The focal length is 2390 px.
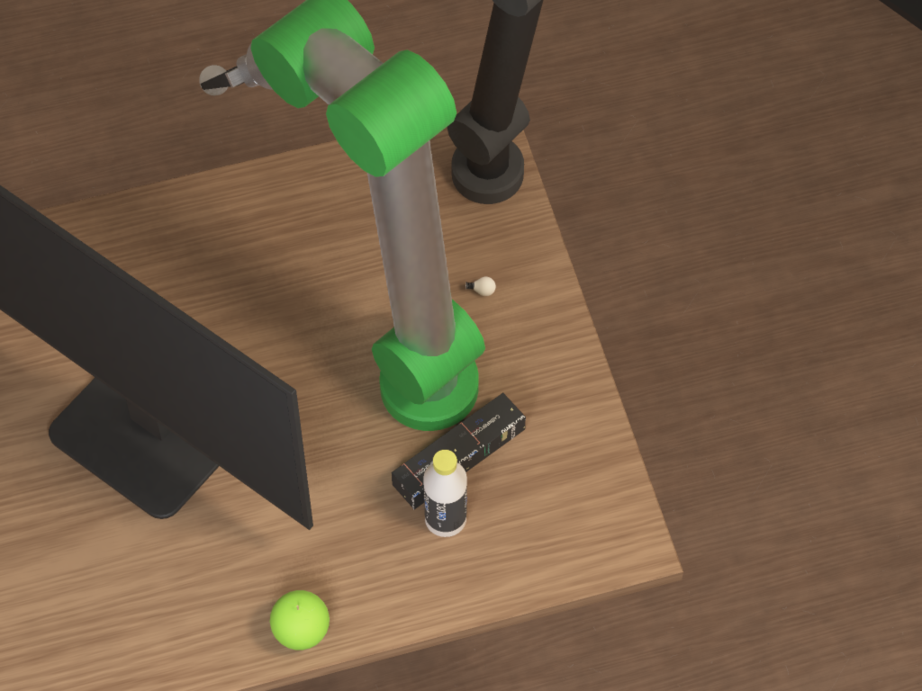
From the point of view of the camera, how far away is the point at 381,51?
4440 millimetres

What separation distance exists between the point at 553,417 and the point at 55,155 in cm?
145.4

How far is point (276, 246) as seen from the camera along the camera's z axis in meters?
3.374

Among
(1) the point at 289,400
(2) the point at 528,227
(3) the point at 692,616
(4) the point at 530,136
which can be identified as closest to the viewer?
(1) the point at 289,400

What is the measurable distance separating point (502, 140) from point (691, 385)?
93.7cm

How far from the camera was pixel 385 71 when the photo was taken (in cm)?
273.7

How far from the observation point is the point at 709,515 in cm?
397.4

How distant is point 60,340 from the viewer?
3.139 m

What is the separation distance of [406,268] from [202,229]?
21.07 inches

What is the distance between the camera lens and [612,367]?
411.2 centimetres

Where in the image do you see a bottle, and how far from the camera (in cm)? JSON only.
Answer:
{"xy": [445, 495], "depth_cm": 304.7}

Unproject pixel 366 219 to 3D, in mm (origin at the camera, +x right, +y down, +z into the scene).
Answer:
(-135, -180, 3396)

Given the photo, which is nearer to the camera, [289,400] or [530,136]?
[289,400]

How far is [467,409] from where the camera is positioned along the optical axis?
322.6 cm

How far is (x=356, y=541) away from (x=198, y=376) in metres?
0.383

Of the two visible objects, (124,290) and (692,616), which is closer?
(124,290)

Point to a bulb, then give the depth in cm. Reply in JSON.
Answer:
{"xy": [483, 286], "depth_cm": 331.3}

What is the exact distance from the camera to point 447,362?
10.254ft

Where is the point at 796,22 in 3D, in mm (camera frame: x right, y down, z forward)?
(627, -604, 4473)
